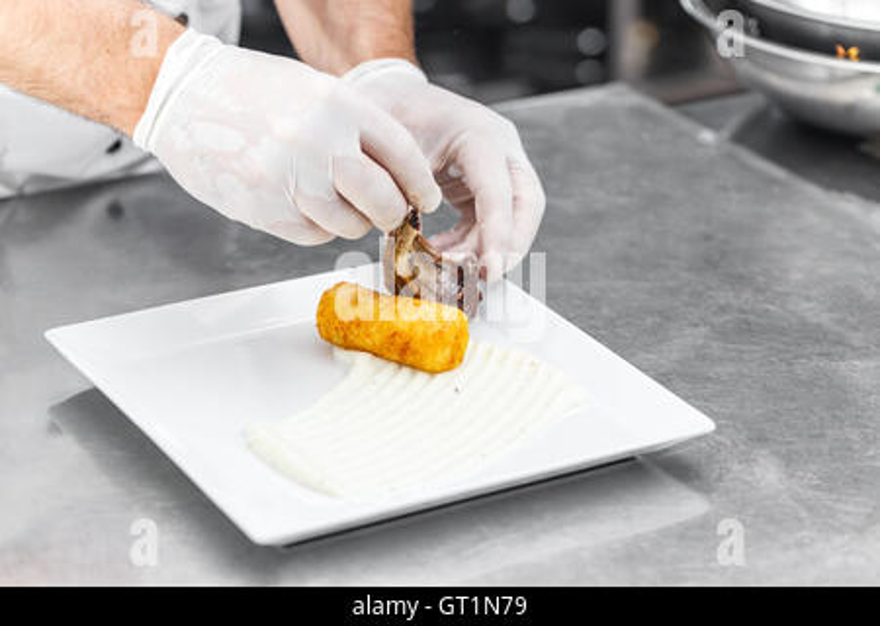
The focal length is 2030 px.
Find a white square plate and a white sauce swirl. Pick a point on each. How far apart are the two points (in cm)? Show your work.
White square plate: at (294, 370), depth ≈ 116.1 cm
White sauce swirl: at (415, 423), depth ≈ 109.3 cm
Offset across the image ≈ 7.5 cm
Depth offset = 116.1 - 109.3 = 6.8 cm
Total distance = √(offset across the image² + depth offset²) = √(7.5² + 6.8²) = 10.1 cm
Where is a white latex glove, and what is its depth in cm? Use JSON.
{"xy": [282, 145], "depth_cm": 113.9}
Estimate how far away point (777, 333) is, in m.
1.247
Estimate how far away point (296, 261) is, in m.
1.350
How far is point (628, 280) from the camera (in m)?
1.322
